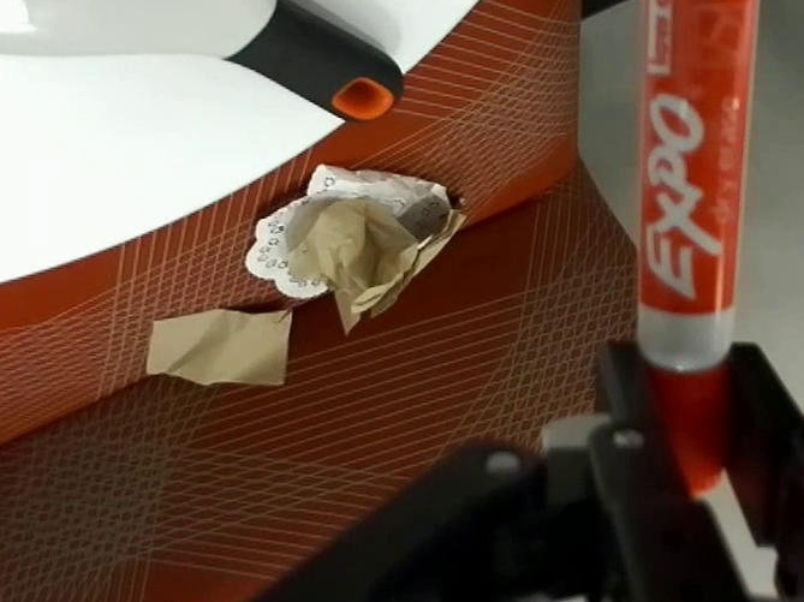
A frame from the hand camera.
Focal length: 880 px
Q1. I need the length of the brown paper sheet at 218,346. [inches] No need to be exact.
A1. 6 inches

